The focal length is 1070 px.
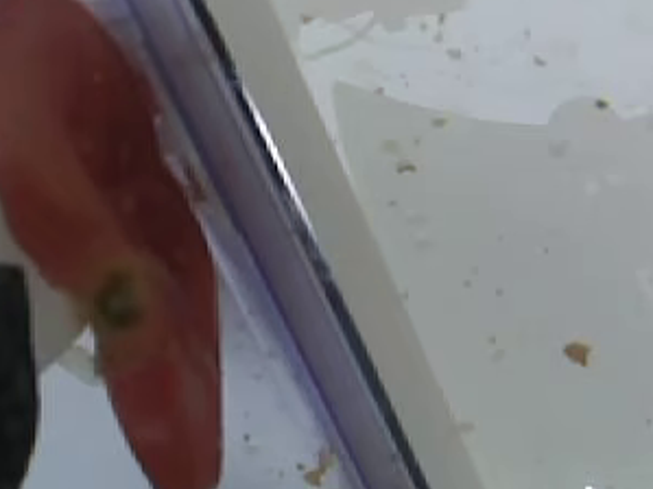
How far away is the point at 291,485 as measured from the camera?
0.256 m

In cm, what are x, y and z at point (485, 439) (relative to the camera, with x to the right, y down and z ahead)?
(3.7, 4.4, 25.2)

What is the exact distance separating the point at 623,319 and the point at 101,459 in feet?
0.393

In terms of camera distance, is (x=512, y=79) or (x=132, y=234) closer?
(x=132, y=234)

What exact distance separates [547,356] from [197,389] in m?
0.094

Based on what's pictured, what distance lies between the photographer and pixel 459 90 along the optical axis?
0.214 meters

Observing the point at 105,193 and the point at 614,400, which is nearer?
the point at 105,193

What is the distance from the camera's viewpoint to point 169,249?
185 millimetres

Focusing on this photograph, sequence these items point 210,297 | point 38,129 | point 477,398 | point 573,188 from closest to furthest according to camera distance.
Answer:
point 38,129 → point 210,297 → point 573,188 → point 477,398

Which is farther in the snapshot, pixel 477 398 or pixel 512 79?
pixel 477 398

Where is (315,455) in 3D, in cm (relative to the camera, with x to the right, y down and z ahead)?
(-0.2, 4.7, 25.3)

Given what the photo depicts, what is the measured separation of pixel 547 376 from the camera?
0.246 metres

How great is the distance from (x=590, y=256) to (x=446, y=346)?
3.7 cm

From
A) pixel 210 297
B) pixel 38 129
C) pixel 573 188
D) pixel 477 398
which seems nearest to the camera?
pixel 38 129

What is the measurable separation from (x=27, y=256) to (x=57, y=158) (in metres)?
0.019

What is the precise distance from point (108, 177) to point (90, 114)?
10 millimetres

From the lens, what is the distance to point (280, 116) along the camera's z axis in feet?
0.702

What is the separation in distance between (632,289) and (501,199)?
38 millimetres

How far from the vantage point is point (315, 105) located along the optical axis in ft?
0.701

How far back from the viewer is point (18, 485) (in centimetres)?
12.2

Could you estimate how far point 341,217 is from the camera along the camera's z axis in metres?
0.225

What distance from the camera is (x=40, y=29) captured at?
0.516ft

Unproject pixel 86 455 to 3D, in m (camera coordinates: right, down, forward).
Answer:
(-0.053, 0.045, 0.249)
